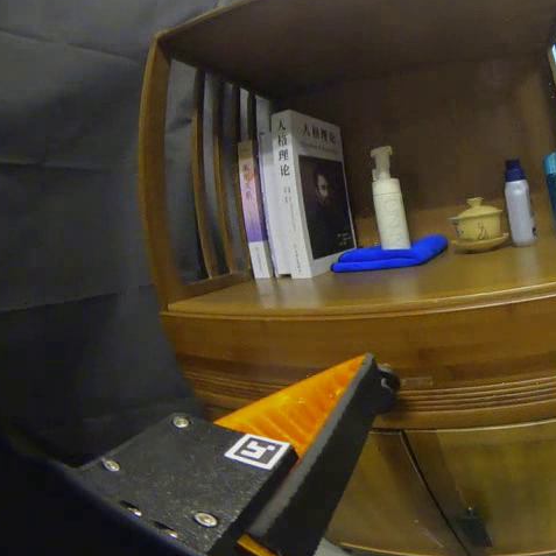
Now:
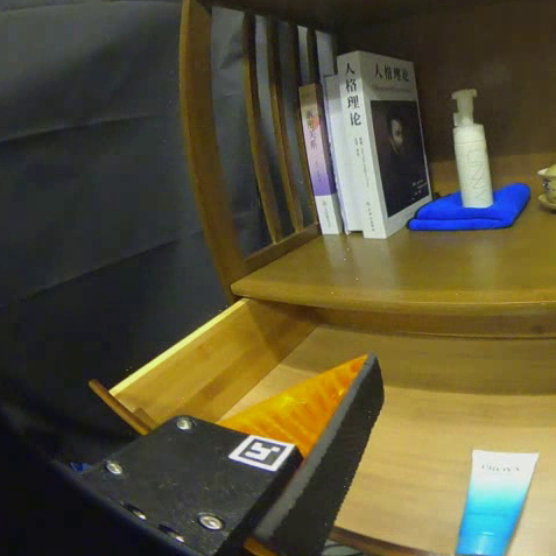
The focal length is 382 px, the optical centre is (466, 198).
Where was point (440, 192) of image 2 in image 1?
[363, 244]
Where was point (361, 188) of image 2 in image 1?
[289, 232]
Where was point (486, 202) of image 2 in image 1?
[403, 246]
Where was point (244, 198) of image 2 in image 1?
[183, 257]
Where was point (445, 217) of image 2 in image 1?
[365, 259]
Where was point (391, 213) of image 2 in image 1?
[316, 257]
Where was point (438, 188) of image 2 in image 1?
[362, 241]
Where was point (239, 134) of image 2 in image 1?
[181, 195]
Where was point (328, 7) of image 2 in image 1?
[267, 72]
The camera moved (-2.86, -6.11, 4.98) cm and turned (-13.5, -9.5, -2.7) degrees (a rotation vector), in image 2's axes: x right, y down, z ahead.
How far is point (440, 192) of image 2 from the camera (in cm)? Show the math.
Match in image 1: (363, 244)
Lens distortion: too large to triangulate
Depth ≈ 66.1 cm
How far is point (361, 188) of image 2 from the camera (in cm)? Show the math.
Match in image 1: (289, 232)
Lens distortion: too large to triangulate
Depth ≈ 48.1 cm
